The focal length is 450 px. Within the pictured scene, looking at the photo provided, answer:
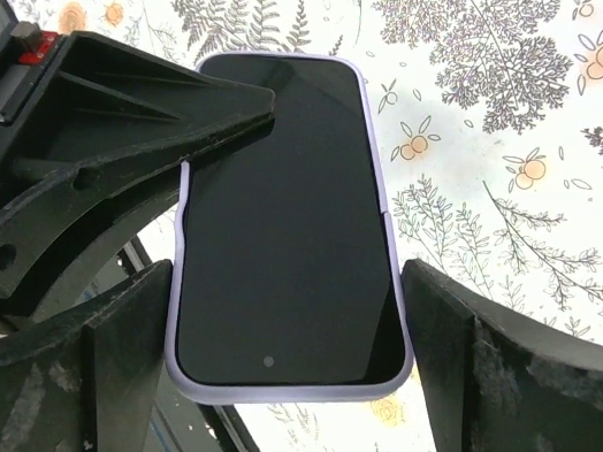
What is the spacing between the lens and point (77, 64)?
167 mm

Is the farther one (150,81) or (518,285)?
(518,285)

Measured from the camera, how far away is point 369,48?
26.3 cm

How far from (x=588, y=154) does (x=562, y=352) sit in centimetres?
18.3

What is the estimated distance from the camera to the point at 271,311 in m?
0.14

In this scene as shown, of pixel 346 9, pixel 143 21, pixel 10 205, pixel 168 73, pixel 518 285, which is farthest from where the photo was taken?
pixel 143 21

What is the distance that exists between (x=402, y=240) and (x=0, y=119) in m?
0.21

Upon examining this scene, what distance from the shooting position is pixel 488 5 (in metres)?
0.23

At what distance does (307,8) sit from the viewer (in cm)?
27.8

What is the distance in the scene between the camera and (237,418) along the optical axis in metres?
0.35

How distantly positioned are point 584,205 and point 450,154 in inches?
2.74

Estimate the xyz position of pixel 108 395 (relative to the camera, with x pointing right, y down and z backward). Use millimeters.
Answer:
(-43, 38, -101)

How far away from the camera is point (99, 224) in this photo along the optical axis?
16.3 cm

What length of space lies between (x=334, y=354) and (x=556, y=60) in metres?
0.19

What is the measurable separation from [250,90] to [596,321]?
0.20 metres

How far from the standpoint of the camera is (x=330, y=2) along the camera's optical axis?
27.1cm

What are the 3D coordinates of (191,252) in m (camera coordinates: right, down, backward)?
(-0.035, 0.008, -0.144)

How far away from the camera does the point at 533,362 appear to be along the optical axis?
7.5cm

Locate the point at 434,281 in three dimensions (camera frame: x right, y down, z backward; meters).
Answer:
(0.037, 0.015, -0.126)

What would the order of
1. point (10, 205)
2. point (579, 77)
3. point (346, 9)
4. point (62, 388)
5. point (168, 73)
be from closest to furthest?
point (62, 388)
point (10, 205)
point (168, 73)
point (579, 77)
point (346, 9)

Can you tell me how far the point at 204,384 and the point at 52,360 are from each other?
0.05 meters

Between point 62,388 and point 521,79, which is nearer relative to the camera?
point 62,388
